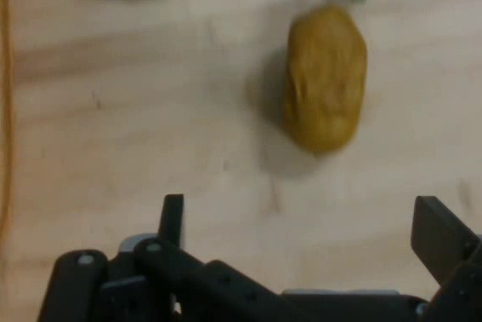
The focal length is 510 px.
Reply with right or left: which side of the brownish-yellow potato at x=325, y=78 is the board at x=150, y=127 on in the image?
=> left
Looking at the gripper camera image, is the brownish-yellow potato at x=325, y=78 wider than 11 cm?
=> no
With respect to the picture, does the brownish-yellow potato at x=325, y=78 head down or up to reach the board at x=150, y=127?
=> down
